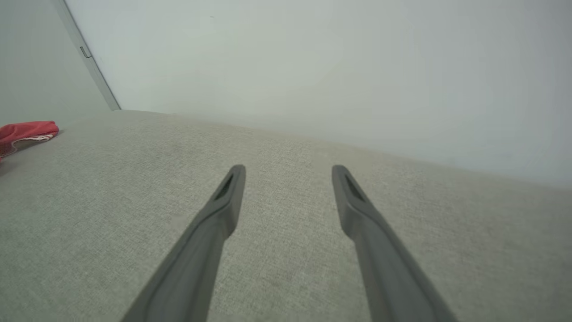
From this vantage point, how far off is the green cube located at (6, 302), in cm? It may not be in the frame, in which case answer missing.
missing
